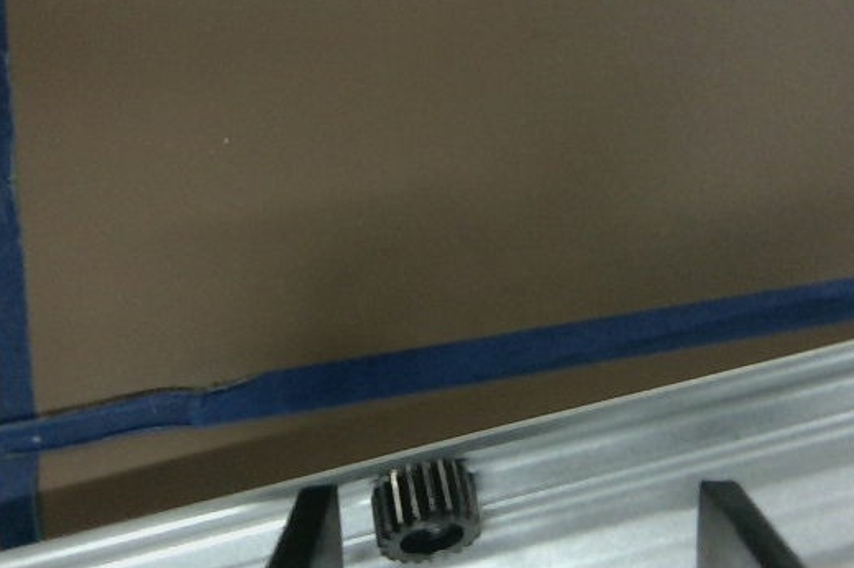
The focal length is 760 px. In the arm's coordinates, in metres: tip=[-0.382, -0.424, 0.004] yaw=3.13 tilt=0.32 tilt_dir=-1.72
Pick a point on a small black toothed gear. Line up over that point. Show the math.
Small black toothed gear: at (426, 501)
Where the gripper would land: (511, 511)
Offset right in the picture: about -0.019 m
Offset up in the picture: about 0.004 m
Picture right, in the arm's axes = (cos(yaw), sin(yaw)) = (cos(3.13), sin(3.13)) = (-1.000, 0.012)
Picture up, in the arm's axes = (-sin(yaw), cos(yaw)) = (-0.012, -1.000)
Move = offset right * picture right + offset up * picture up = -0.019 * (-1.000, 0.012) + 0.004 * (-0.012, -1.000) = (0.019, -0.004) m
Target = tip + move = (-0.382, -0.424) + (0.019, -0.004) = (-0.363, -0.428) m
Length of the move = sqrt(0.019^2 + (-0.004)^2) = 0.019 m
Lined up to begin with (within 0.02 m)? 0.019 < 0.02, so yes
